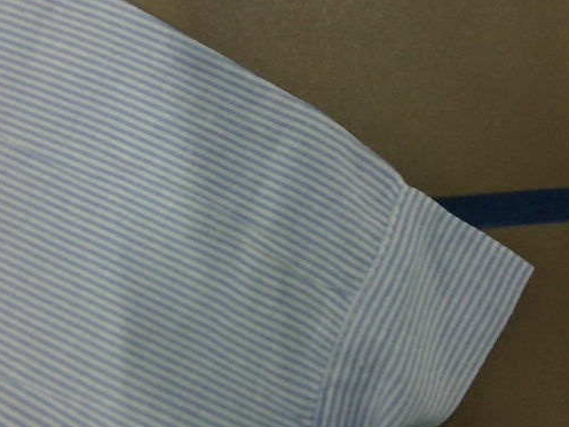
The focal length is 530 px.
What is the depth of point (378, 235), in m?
0.154
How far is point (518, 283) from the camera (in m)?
0.153
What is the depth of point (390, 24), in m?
0.157
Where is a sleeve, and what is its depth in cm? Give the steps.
Position in the image: (433, 308)
Opposite edges: (347, 319), (471, 381)
Apparent size = sqrt((471 - 347)**2 + (381 - 319)**2) = 139 px
True size ~ 4.0 cm
Depth = focal length * true size / apparent size = 530 * 4.0 / 139 = 15.3 cm
